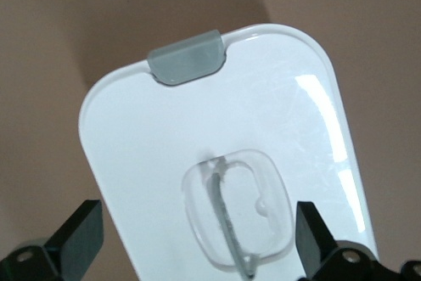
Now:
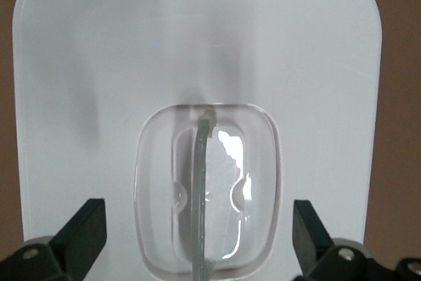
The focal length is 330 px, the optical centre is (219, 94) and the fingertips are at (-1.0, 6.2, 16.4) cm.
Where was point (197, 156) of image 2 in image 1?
[215, 196]
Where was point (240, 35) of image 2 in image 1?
[223, 105]
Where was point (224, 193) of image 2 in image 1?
[250, 209]
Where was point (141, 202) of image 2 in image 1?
[197, 227]
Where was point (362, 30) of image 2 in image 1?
[314, 73]
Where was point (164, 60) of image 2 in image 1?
[179, 138]
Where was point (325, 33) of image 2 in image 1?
[285, 84]
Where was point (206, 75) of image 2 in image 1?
[210, 139]
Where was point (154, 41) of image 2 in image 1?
[168, 129]
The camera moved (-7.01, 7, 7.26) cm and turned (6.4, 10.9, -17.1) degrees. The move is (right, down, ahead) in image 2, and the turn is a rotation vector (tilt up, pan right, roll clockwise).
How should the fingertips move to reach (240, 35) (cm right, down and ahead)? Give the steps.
In image 1: (223, 105)
Lens distortion: small
With the camera's turn undone = (223, 105) rotated by (-6.4, -10.9, 17.1) degrees = (151, 133)
Disparity in y = 133 - 35 = 98 px
Pixels from centre = 133 - 94 = 39 px
Depth = (focal length * move down - pixels from centre * move ahead) / disparity = (330 * 7 - 39 * 7.26) / 98 = (2310 - 283.14) / 98 = 2026.86 / 98 = 20.7 cm
Right of the camera = (x - centre x) * depth / focal length = (240 - 219) * 20.7 / 330 = 1.3 cm
Down from the camera = (y - centre y) * depth / focal length = (35 - 94) * 20.7 / 330 = -3.7 cm
Offset = (right, down, depth) - fingertips = (1.3, -3.7, 20.7) - (-1.0, 6.2, 16.4) = (2.3, -9.9, 4.3) cm
If I closed now, would that point be between the fingertips? no
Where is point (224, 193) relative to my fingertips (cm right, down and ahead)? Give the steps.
In image 1: (250, 209)
Lens distortion: small
With the camera's turn undone = (250, 209) rotated by (-6.4, -10.9, 17.1) degrees = (145, 248)
Disparity in x = 145 - 224 = -79 px
Pixels from centre = 145 - 219 = -74 px
Depth = (focal length * move right - pixels from centre * move ahead) / disparity = (330 * (-7.01) - (-74) * 7.26) / (-79) = (-2313.3 - (-537.24)) / (-79) = -1776.06 / (-79) = 22.5 cm
Right of the camera = (x - centre x) * depth / focal length = (224 - 219) * 22.5 / 330 = 0.3 cm
Down from the camera = (y - centre y) * depth / focal length = (193 - 94) * 22.5 / 330 = 6.8 cm
Offset = (right, down, depth) - fingertips = (0.3, 6.8, 22.5) - (-1.0, 6.2, 16.4) = (1.3, 0.6, 6.1) cm
If I closed now, would that point be between the fingertips? no
